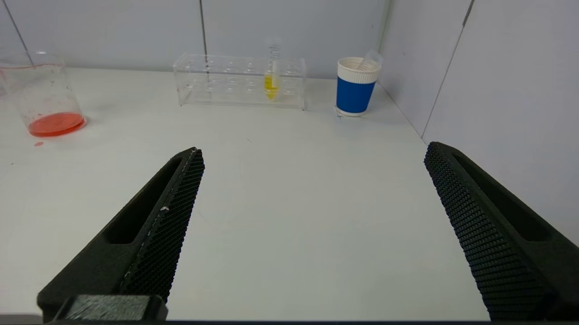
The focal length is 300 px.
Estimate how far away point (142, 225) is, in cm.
9.1
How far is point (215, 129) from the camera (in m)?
0.48
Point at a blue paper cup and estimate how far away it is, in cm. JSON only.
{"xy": [356, 80], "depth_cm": 50.4}
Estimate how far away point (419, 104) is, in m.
0.52
